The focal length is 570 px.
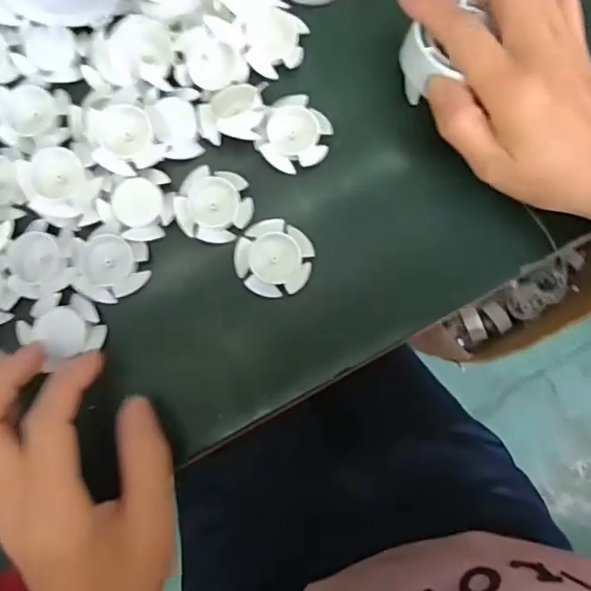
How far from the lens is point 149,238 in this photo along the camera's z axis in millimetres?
310

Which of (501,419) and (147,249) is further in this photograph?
(501,419)

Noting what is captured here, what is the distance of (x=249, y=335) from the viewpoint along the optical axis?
32.6cm

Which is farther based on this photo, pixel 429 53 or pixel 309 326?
pixel 309 326

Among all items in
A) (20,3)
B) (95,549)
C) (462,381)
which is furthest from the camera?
(462,381)

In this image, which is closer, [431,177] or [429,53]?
[429,53]

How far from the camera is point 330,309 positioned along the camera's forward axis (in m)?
0.33

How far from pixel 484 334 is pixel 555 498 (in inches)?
17.92

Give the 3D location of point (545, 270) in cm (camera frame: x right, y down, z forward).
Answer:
(40.1, -4.2, 93.7)

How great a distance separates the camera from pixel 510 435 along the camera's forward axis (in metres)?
1.12

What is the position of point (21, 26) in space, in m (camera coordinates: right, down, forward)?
(-0.153, -0.150, 0.306)

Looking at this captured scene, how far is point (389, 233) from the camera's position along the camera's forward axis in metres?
0.33

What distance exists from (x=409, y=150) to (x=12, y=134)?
0.724 feet

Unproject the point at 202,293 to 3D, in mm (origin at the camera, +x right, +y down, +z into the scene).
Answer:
(-53, -1, 322)

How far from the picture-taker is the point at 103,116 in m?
0.29

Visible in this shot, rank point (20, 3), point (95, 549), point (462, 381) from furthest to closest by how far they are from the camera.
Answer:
point (462, 381), point (20, 3), point (95, 549)

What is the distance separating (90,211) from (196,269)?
0.214ft

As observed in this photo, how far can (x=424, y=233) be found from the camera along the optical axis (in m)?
0.33

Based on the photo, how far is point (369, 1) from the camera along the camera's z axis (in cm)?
32.7

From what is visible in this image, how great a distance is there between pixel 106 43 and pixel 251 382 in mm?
204

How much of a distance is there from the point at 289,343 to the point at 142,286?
0.289 ft

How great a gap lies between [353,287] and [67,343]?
159 mm

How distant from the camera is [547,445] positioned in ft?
3.66
